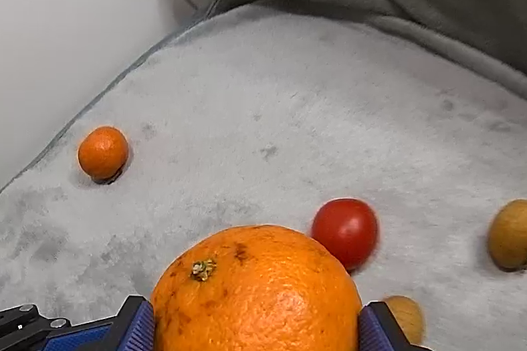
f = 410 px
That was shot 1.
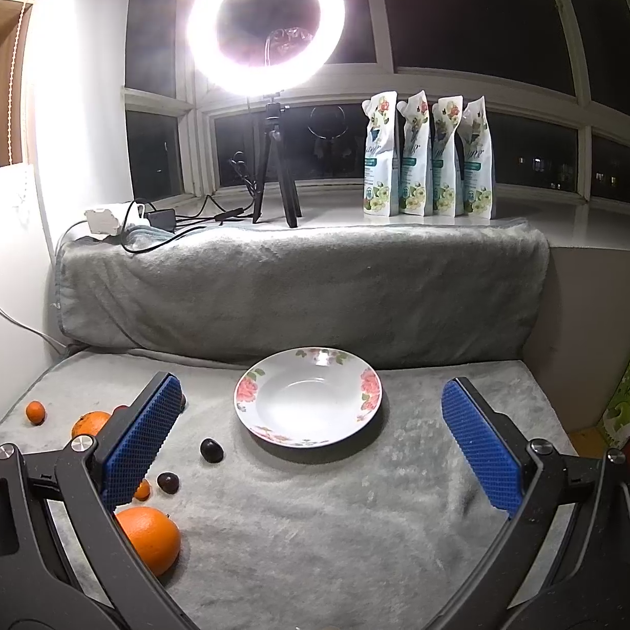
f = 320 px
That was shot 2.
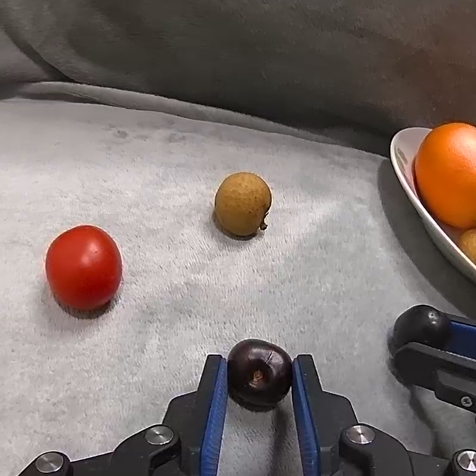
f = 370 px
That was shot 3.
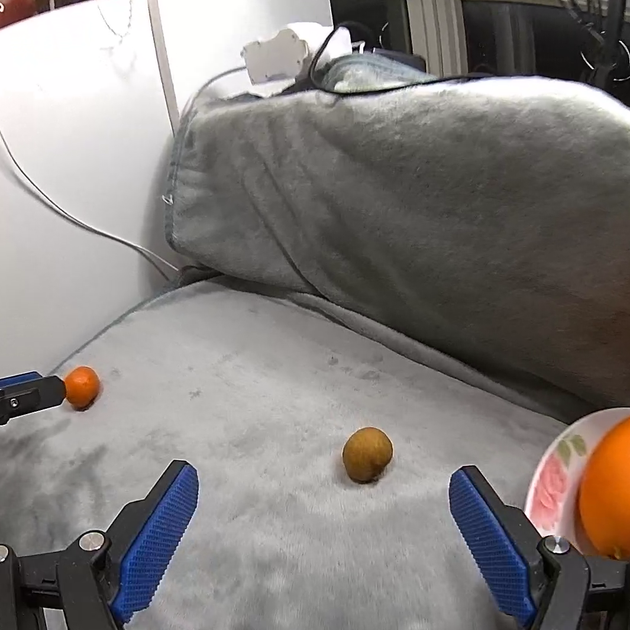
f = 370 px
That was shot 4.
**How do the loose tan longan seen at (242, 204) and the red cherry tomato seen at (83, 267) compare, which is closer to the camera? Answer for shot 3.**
the red cherry tomato

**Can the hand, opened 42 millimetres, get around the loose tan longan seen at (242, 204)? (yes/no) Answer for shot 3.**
yes

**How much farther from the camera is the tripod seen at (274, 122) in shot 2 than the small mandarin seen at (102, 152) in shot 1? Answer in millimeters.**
197 millimetres

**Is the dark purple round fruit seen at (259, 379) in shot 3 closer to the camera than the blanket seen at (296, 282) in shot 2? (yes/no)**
yes

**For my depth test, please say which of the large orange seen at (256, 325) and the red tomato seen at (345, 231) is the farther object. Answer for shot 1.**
the red tomato

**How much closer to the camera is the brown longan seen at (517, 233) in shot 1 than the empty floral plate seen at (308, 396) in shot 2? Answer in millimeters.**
251 millimetres

